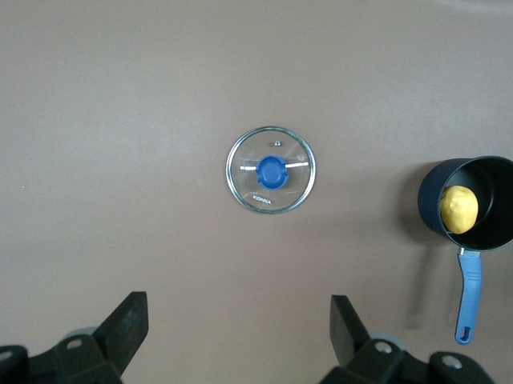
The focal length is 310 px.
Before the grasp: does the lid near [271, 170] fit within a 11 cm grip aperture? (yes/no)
No
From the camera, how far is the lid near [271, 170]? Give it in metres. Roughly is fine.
About 0.55 m
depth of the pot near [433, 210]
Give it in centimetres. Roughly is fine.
About 56 cm
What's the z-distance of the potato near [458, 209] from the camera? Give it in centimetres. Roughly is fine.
About 55 cm
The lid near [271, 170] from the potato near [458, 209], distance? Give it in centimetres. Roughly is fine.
About 35 cm
